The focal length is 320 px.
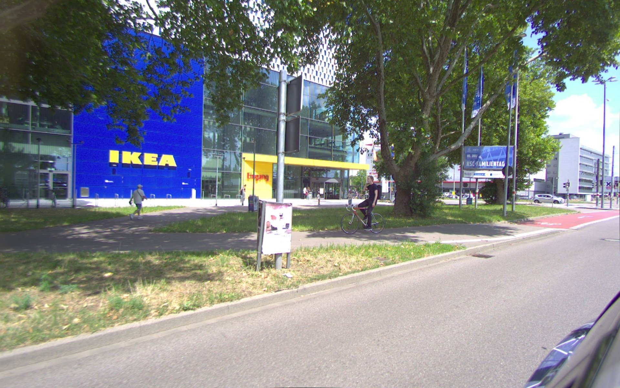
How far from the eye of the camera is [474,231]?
11439mm

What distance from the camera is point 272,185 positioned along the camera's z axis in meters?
40.2

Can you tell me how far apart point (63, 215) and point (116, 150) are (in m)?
14.4

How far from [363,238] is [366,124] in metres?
10.4

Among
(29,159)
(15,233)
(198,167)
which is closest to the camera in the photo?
(15,233)

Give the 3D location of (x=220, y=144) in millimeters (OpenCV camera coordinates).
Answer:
(-14283, -7378, 53519)

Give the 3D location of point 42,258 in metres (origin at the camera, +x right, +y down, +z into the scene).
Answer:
(-5.33, 1.33, 6.48)

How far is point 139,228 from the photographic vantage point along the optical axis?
1215 cm

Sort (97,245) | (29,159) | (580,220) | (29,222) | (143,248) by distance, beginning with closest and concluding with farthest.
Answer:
(143,248) < (97,245) < (29,222) < (580,220) < (29,159)

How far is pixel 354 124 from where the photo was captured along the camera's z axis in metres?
16.9

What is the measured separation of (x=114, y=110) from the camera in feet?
49.0

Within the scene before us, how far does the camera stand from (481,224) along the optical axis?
1357 cm

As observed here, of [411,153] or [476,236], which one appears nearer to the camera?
[476,236]

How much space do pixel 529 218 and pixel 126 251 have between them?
66.2ft

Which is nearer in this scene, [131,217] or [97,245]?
[97,245]

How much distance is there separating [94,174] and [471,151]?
30326 mm

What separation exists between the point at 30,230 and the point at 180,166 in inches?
823

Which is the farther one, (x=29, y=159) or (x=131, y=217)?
(x=29, y=159)

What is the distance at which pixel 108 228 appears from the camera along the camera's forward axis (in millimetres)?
12344

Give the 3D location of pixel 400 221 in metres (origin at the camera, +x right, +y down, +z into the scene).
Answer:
(3.90, 1.25, 13.21)

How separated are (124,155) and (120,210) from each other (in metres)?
12.0

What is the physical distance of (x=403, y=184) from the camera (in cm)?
1458

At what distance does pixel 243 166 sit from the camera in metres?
36.7
